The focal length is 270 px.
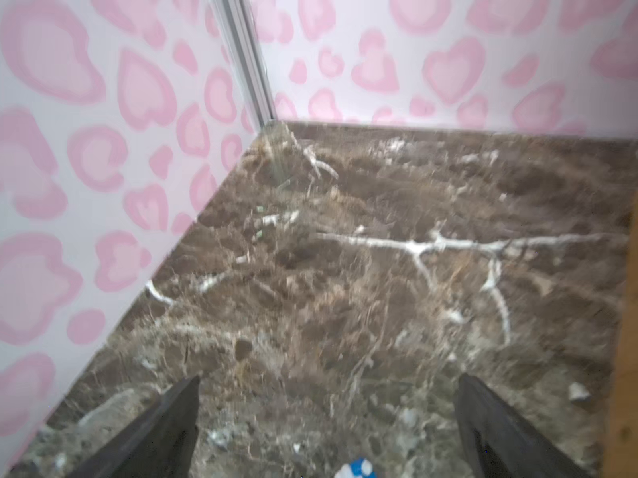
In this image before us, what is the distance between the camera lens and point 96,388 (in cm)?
22.6

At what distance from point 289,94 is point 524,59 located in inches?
12.89

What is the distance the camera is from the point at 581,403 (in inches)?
6.64

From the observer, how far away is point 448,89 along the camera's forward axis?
1.184 ft

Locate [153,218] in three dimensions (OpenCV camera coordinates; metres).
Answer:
(-0.200, -0.024, 0.332)

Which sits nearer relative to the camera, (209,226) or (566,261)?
(566,261)

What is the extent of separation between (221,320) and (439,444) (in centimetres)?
19.0

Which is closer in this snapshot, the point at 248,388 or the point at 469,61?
the point at 248,388

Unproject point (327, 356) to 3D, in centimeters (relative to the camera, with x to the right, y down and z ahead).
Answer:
(0.7, 8.7, 21.2)

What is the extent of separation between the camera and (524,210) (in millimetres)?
267

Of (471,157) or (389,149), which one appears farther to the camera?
(389,149)

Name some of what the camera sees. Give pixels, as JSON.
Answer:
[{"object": "blue-white toy", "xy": [356, 469]}]

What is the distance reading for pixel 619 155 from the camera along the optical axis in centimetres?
29.0

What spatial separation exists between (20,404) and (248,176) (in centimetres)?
29.6

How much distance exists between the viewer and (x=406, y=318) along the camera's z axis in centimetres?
22.0

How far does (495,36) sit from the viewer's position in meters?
0.308

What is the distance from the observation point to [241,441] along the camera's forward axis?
0.187 metres

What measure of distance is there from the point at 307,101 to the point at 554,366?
0.440m
